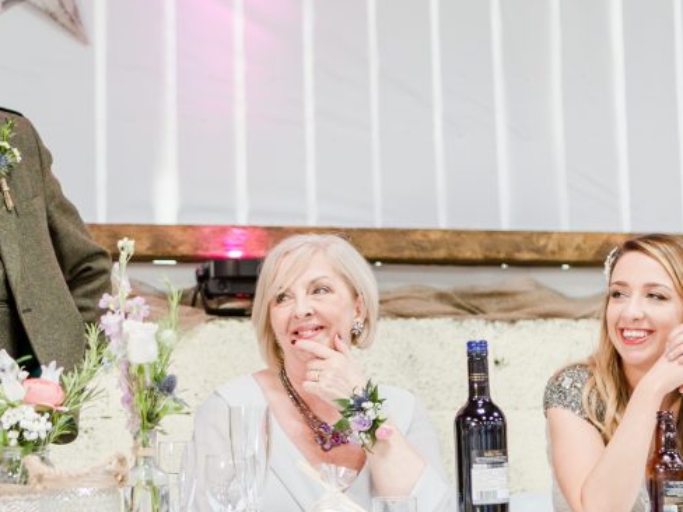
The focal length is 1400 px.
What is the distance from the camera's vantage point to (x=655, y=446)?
1.96 meters

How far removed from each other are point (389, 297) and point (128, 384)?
233cm

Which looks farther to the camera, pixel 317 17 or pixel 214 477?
pixel 317 17

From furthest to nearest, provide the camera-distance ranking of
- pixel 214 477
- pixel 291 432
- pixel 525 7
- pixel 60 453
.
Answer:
pixel 525 7, pixel 60 453, pixel 291 432, pixel 214 477

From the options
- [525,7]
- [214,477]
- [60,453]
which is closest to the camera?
[214,477]

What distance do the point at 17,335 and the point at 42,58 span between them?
5.16 ft

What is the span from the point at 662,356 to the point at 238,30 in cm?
199

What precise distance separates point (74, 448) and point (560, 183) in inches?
66.6

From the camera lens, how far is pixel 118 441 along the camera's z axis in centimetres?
366

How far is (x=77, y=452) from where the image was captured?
366 centimetres

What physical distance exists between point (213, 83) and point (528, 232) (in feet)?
3.35

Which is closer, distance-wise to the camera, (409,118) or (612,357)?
(612,357)

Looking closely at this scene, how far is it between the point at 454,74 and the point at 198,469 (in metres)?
2.72

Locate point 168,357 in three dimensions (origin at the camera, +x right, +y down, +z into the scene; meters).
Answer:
(-0.21, 0.12, 1.71)

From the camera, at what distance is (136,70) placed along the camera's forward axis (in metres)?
3.94

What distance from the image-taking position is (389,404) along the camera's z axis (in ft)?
8.34

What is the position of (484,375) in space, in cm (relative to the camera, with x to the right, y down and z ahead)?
(19, 16, 187)

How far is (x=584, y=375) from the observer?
2.60 metres

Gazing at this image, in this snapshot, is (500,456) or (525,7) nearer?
(500,456)

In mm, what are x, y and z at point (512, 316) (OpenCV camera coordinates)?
(504, 179, 4106)

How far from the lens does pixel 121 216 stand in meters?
3.91

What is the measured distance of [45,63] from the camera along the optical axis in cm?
386

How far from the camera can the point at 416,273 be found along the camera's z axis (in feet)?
13.5
